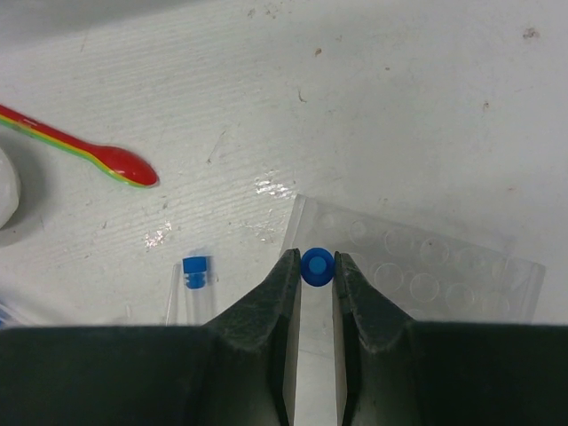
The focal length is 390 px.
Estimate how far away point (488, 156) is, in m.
0.23
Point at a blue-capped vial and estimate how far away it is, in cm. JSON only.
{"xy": [317, 267], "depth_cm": 13.6}
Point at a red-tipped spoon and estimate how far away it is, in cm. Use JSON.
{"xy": [121, 163], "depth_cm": 21.1}
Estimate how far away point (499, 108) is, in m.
0.23
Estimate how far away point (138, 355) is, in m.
0.03
